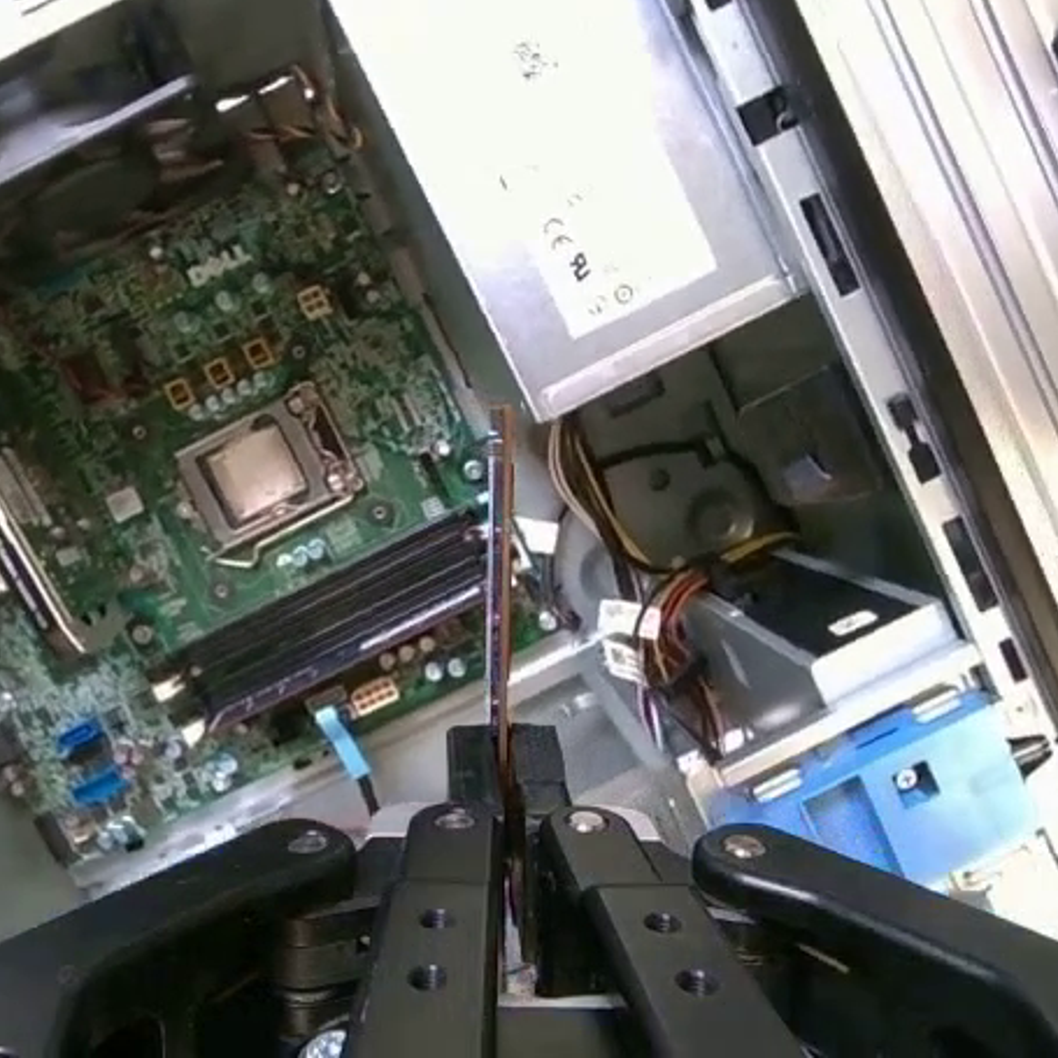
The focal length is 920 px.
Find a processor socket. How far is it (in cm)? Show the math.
Location: (275, 466)
Edge pixels: (196, 515), (338, 435)
Size in pixels = √((338 − 196)² + (515 − 435)²) = 163 px
Actual size ≈ 6.8 cm
Depth = focal length × actual size ÷ size in pixels = 920 × 6.8 ÷ 163 = 38.4 cm
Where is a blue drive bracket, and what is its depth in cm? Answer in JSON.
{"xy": [917, 796], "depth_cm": 24.8}
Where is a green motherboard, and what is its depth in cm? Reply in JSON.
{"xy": [203, 419], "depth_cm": 38.5}
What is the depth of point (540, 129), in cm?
23.9
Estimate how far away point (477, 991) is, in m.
0.080
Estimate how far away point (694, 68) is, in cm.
23.8
